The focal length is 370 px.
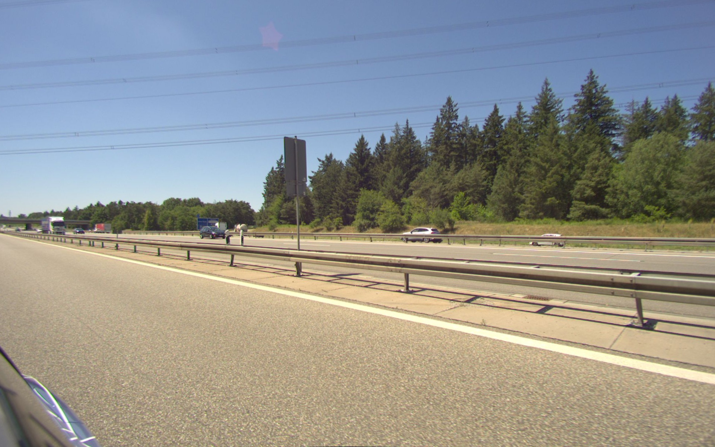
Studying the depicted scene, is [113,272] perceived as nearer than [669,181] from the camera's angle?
Yes

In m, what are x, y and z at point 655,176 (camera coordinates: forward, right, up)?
(55.80, 45.58, 6.75)

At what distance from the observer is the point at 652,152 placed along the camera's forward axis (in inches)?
2319

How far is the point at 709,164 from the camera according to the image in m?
53.7

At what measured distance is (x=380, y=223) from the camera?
77842 mm

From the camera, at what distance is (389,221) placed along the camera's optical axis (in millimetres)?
75941

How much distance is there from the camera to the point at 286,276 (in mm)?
10932

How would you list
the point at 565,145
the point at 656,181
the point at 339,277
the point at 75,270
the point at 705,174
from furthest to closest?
the point at 565,145 > the point at 656,181 > the point at 705,174 > the point at 75,270 > the point at 339,277

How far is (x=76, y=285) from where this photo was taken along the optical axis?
9701mm

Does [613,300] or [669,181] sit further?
[669,181]

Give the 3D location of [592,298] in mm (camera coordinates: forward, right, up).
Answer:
(7248, 4686, -1446)

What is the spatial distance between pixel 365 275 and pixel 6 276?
453 inches

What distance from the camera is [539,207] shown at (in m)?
71.3

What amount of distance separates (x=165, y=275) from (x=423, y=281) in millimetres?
7929

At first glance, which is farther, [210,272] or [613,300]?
[210,272]

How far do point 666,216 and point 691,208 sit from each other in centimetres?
382

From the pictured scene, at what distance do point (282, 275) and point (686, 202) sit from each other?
63.4 meters

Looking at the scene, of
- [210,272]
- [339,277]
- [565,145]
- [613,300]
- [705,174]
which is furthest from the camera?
[565,145]

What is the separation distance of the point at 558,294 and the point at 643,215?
202 feet

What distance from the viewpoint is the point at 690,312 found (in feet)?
19.8

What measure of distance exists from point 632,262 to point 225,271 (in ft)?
49.5

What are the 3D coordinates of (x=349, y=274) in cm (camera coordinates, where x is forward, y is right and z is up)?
(1120, -8, -153)

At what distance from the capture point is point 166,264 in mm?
14866
